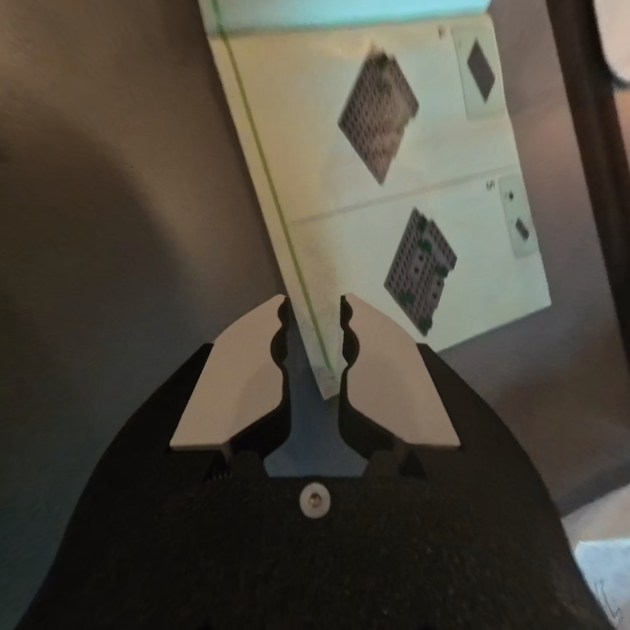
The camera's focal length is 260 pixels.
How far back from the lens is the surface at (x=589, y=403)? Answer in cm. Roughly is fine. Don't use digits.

Twenty centimetres

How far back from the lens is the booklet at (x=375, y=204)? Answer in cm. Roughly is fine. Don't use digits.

Sixteen centimetres

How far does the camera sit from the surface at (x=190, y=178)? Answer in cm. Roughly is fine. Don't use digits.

Fourteen centimetres

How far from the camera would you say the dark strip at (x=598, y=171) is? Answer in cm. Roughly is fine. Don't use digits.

Twenty centimetres

